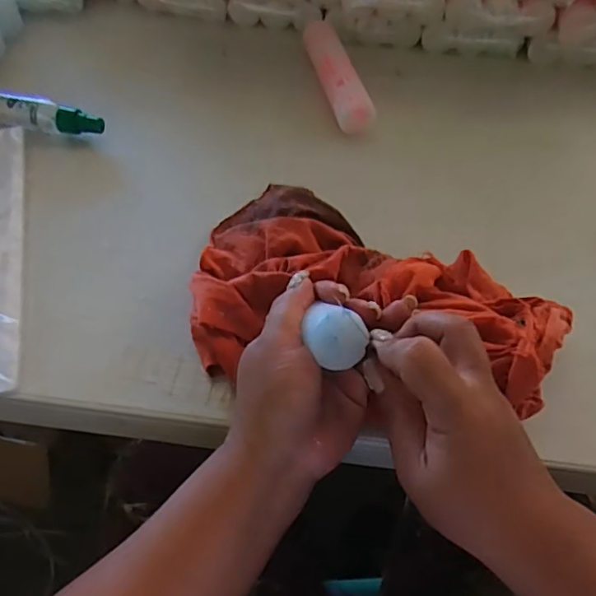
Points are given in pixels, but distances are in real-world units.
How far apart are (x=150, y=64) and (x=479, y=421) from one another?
0.50m

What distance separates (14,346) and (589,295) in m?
0.41

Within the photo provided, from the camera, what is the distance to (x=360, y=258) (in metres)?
0.37

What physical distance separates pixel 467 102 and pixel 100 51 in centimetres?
38.8

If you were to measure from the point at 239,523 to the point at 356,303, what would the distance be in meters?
0.13

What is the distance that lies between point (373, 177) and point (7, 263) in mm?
303

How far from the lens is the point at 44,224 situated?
429 mm

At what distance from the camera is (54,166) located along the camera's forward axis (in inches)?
18.38

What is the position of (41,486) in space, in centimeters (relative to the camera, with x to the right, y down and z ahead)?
(-40.9, 30.2, 85.3)

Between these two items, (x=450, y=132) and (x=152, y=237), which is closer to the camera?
(x=152, y=237)

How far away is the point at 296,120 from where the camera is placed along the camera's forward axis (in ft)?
1.66

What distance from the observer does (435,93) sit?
528 mm

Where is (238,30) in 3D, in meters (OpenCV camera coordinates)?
(-0.066, -0.297, 0.595)

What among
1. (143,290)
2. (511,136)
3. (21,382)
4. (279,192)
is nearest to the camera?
(21,382)

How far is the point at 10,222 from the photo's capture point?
0.42 m

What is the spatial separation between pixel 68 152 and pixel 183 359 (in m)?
0.24

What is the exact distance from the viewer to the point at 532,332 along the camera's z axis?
0.31 m

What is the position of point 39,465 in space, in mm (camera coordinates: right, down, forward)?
(-412, 267, 852)

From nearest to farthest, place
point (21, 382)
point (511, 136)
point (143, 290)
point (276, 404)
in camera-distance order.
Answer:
point (276, 404) < point (21, 382) < point (143, 290) < point (511, 136)

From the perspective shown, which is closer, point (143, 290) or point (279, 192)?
point (143, 290)

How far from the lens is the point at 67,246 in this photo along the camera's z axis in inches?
16.42

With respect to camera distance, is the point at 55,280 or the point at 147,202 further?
the point at 147,202

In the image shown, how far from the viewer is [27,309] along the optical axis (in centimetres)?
38.4
